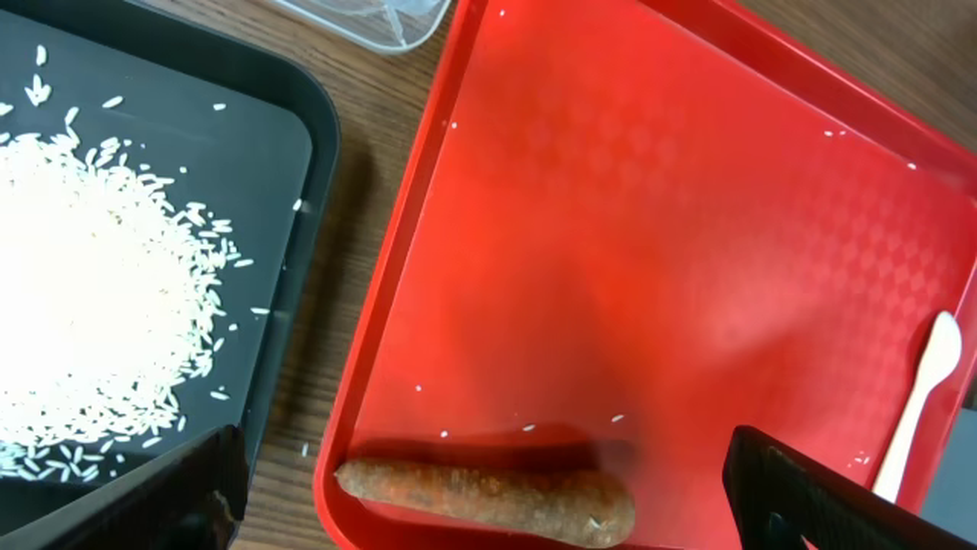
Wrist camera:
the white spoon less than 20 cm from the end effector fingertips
No
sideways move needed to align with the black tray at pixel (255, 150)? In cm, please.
9.1 cm to the left
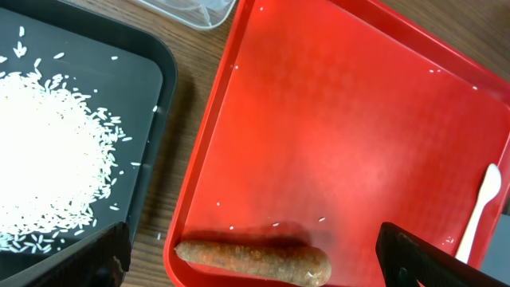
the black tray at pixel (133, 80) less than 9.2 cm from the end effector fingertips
No
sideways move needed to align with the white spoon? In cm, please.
30.7 cm to the right
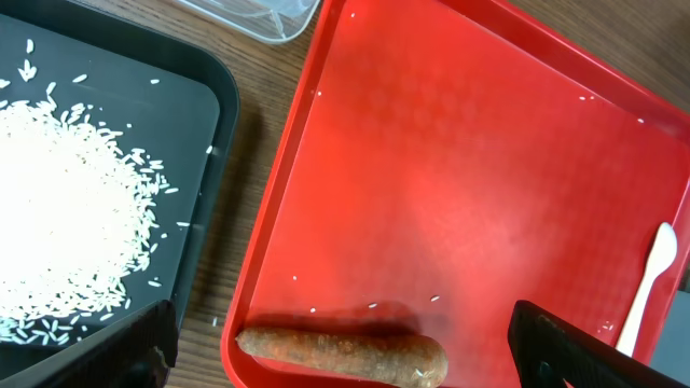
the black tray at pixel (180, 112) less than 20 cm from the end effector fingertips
Yes
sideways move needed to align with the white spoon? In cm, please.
30.7 cm to the right
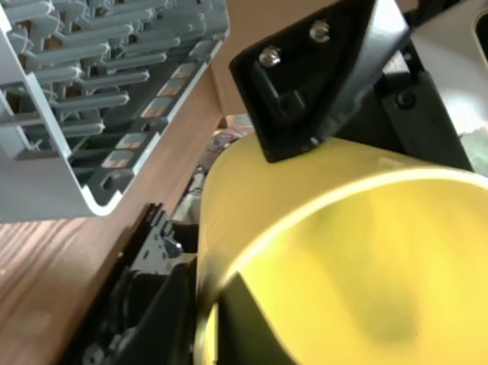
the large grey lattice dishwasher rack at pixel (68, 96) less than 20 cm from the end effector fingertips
No
